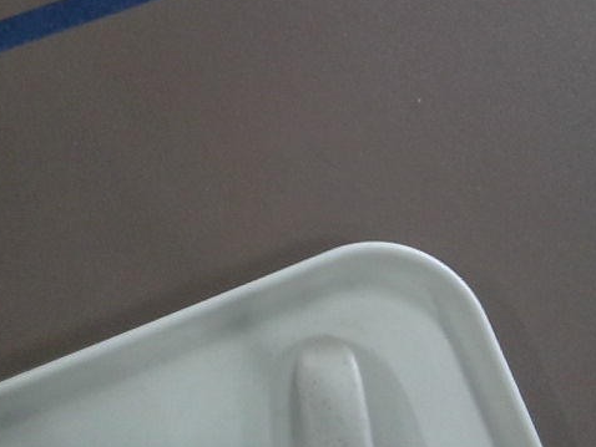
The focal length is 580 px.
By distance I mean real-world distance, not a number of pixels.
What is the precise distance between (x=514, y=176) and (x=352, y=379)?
0.268ft

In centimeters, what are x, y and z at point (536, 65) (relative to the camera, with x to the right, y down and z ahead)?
(7.9, -5.2, 18.9)

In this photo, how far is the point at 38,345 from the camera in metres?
0.167

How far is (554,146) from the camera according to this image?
0.184 metres

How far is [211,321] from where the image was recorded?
166 mm

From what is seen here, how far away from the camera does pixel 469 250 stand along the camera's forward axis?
6.99 inches

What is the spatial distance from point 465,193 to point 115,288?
0.361 feet

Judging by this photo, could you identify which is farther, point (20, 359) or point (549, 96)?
point (549, 96)

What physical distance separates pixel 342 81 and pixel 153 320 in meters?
0.094

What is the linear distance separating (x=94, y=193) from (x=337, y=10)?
9.6cm

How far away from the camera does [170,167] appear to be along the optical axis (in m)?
0.178

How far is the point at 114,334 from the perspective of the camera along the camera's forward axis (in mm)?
169

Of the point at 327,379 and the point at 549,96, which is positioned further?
the point at 549,96

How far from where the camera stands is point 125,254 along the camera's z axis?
173mm

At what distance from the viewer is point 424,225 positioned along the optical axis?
17.8 centimetres

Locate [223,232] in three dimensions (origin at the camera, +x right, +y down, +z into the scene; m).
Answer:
(-0.022, 0.003, 0.175)

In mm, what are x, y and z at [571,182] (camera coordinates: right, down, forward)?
(88, -13, 183)

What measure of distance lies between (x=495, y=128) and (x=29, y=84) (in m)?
0.145

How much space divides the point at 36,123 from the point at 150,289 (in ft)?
0.200

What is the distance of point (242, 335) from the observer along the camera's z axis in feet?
0.552
